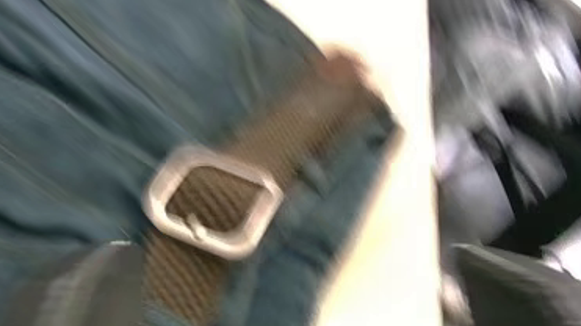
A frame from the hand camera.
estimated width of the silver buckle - 4.7 cm.
